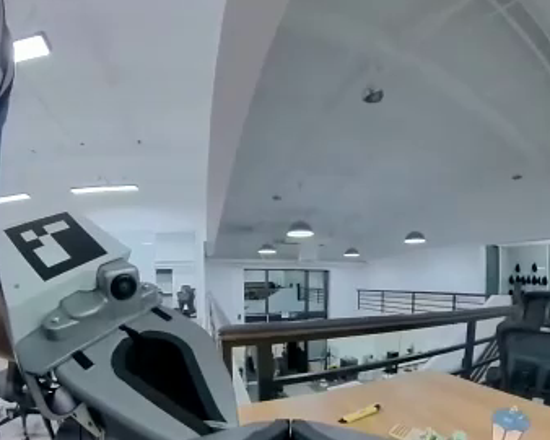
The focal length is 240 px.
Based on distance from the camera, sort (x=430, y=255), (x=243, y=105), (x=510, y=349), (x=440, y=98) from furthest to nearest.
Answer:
(x=430, y=255) → (x=440, y=98) → (x=243, y=105) → (x=510, y=349)

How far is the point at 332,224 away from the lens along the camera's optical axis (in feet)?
21.297

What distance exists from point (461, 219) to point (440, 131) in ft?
8.012

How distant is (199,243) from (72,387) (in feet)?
18.863

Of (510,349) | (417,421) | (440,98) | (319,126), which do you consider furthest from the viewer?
(319,126)

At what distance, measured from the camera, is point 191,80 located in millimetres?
2804

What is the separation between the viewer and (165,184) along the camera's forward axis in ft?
16.275

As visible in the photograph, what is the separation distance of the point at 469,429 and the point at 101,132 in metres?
4.804

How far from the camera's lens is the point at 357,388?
0.769 metres

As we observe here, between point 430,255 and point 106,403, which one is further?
point 430,255

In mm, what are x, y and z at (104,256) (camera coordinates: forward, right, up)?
(153, -116, -18)

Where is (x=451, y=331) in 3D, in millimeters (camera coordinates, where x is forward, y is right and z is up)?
(4039, 3751, -2114)

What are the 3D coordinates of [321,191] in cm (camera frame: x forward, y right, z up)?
(534.4, 97.2, 62.6)

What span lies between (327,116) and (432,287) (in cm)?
445.4

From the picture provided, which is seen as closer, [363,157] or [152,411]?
[152,411]

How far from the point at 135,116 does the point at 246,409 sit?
12.549 ft

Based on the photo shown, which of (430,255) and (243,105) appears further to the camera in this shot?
(430,255)

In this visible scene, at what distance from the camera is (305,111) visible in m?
3.292

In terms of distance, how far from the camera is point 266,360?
32.66 inches

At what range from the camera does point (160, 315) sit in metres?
0.157

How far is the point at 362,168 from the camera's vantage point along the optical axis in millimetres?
4484

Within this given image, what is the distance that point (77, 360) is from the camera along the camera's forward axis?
0.101 m

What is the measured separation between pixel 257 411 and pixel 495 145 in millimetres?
4793
